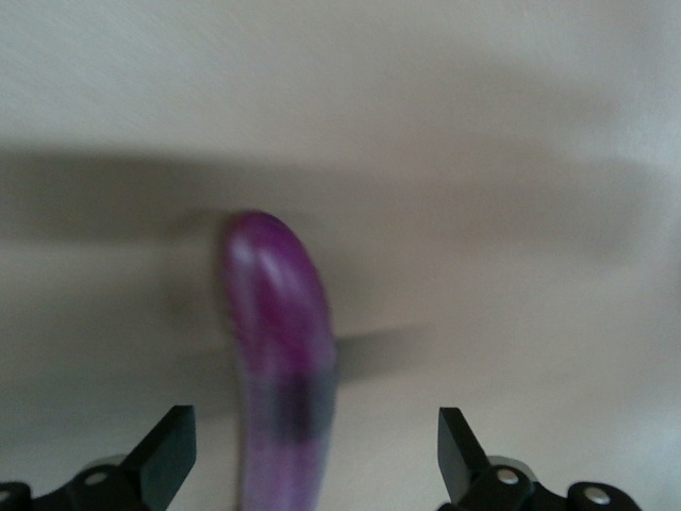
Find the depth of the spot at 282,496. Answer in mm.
189 millimetres.

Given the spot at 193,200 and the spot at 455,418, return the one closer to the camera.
The spot at 455,418.

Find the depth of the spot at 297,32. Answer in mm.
155 millimetres.

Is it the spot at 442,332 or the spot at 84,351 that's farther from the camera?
The spot at 442,332.

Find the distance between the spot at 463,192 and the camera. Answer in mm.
224 millimetres.

